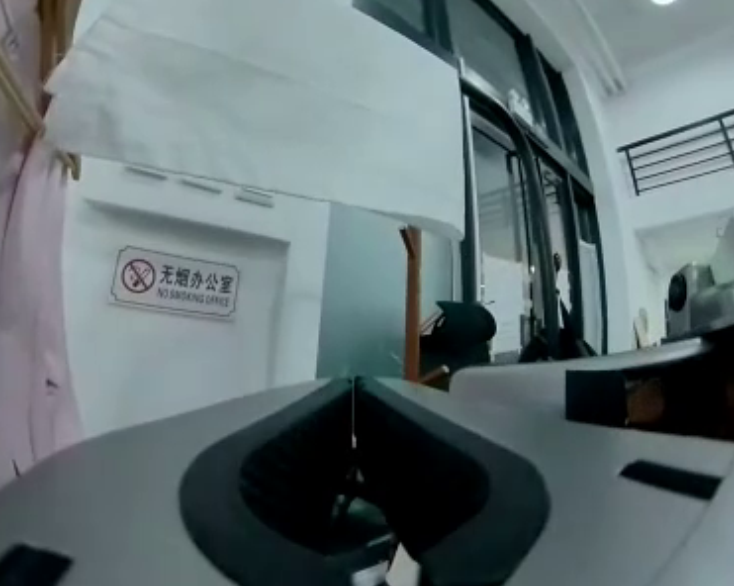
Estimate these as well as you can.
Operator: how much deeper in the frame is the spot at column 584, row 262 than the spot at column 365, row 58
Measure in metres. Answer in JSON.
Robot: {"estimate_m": 2.62}
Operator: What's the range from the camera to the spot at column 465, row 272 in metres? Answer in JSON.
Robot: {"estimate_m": 1.48}
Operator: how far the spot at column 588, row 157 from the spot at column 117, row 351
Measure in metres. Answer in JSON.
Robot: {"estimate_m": 4.54}
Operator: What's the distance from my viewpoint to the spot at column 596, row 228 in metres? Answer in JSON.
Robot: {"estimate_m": 3.06}
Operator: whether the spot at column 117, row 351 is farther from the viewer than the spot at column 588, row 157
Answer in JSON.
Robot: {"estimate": false}
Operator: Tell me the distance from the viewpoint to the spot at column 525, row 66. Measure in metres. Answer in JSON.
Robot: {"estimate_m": 2.74}
